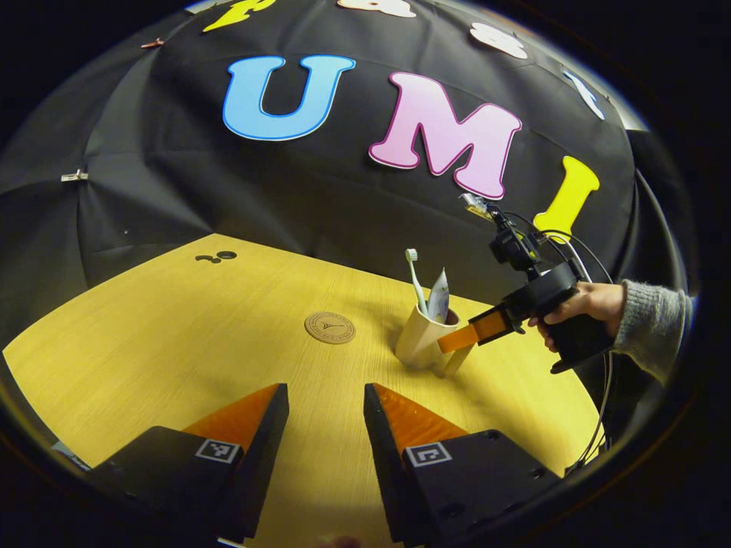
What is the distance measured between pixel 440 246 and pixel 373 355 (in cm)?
39.4

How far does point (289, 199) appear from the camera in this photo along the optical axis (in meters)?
0.599

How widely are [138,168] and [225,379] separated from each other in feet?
2.399

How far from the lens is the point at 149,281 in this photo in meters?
0.346

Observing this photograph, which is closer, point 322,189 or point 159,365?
point 159,365

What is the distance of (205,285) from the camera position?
0.414 m

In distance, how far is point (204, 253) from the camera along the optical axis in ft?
1.788

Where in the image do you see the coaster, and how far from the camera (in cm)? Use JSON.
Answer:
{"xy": [330, 327], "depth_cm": 42.2}

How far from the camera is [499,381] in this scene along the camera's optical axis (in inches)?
14.83

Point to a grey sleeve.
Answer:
(652, 323)

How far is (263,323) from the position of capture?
1.228ft

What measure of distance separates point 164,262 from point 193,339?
1.023ft

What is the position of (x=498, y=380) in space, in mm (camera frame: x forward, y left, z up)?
(381, -266, -226)

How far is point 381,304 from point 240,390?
388 millimetres

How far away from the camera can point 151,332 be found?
0.247 metres

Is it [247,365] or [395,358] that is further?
[395,358]

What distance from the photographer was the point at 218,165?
51.5 cm

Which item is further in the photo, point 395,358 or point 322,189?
point 322,189

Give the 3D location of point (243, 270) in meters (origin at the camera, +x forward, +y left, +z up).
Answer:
(0.526, 0.288, 0.010)
